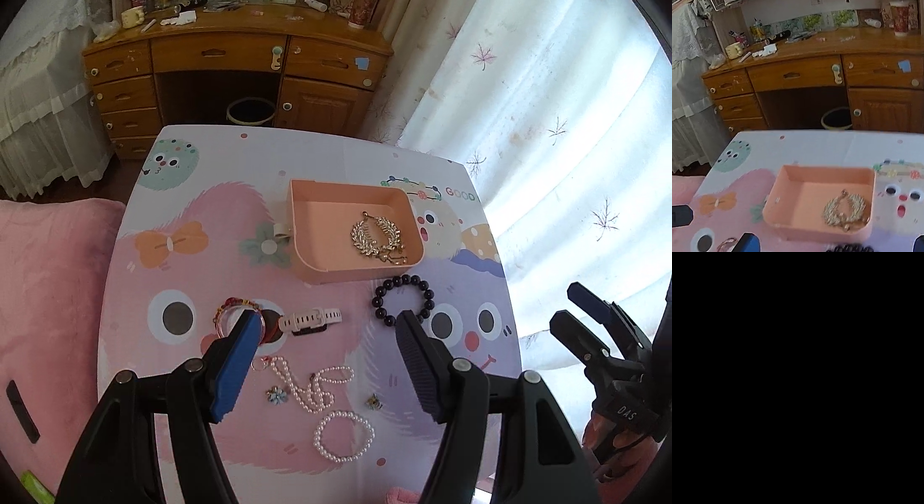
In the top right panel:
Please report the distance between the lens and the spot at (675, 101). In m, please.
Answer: 1.351 meters.
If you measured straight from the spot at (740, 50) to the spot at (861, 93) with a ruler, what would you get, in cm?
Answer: 74.6 centimeters.
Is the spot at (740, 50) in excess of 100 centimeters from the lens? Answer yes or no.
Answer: Yes.
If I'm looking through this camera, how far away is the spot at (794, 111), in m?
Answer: 1.527 meters.
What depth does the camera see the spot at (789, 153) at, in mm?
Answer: 533 millimeters.
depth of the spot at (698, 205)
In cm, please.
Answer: 48.4 centimeters.
